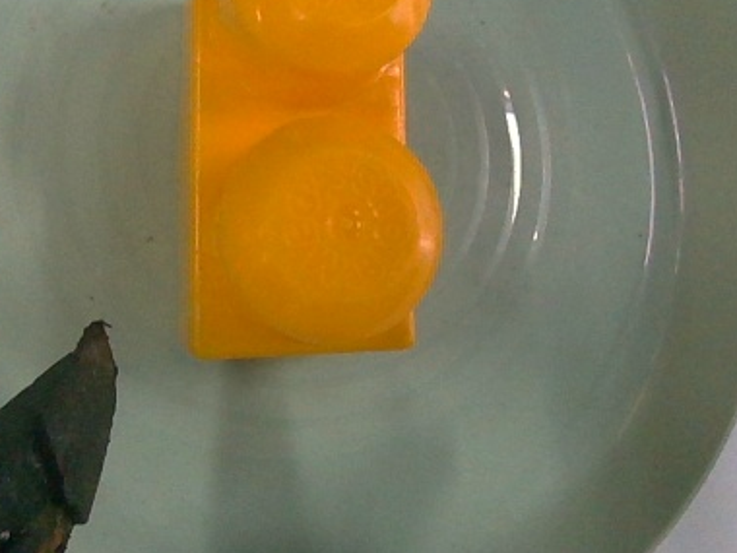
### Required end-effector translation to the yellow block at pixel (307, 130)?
1.5 centimeters to the left; 3.2 centimeters up; 0.7 centimeters forward

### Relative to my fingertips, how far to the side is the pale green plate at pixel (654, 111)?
5.3 centimeters to the right

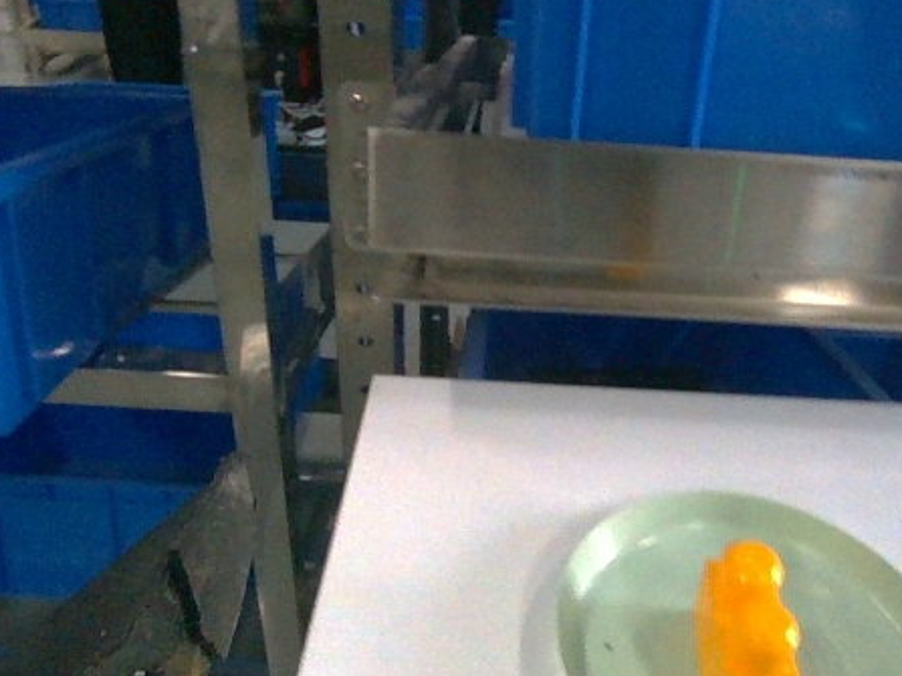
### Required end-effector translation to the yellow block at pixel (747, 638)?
8.7 centimeters to the right; 19.8 centimeters down; 13.8 centimeters forward

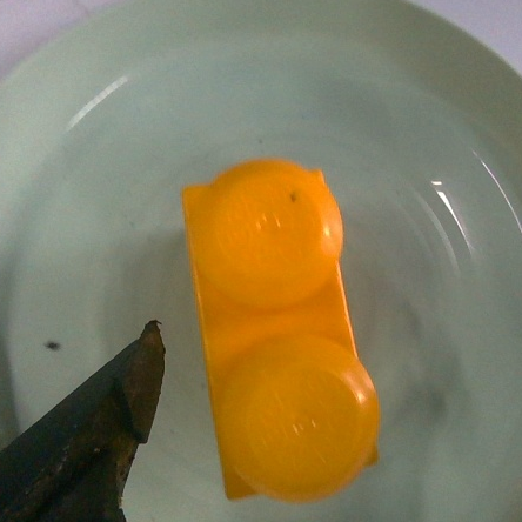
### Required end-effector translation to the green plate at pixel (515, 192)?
5.2 centimeters to the right; 1.4 centimeters up; 5.5 centimeters forward

